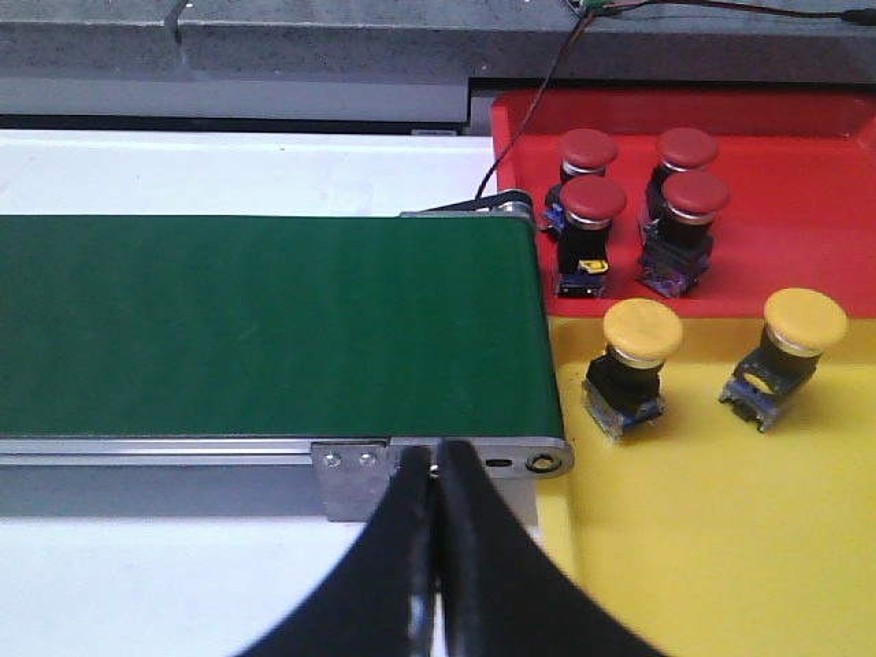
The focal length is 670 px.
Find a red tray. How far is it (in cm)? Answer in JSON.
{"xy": [798, 149], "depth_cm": 55.8}
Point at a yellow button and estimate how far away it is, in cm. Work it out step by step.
Position in the image: (643, 329)
Opposite edges: (604, 329), (682, 329)
Size in the image = 682 − 604 = 78 px
True size ≈ 3.6 cm
Depth = focal length × true size ÷ size in the image = 670 × 3.6 ÷ 78 = 30.9 cm
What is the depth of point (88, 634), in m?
0.303
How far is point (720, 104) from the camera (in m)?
0.550
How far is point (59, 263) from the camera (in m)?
0.362
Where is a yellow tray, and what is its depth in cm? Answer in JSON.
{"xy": [722, 534], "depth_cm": 33.2}
